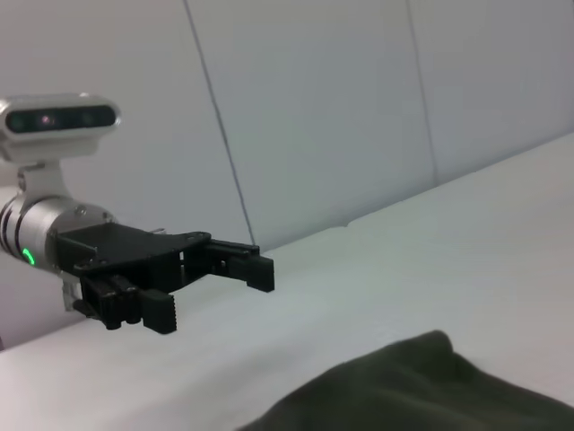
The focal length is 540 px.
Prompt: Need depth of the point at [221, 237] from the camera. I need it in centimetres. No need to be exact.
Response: 88 cm

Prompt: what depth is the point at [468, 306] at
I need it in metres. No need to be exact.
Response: 0.55 m

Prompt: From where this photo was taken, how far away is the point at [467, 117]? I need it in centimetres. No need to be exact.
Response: 103 cm

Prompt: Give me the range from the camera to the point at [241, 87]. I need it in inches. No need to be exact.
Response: 33 in

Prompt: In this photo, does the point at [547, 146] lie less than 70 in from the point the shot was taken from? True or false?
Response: true

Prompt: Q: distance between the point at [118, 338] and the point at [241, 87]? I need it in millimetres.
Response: 413 mm

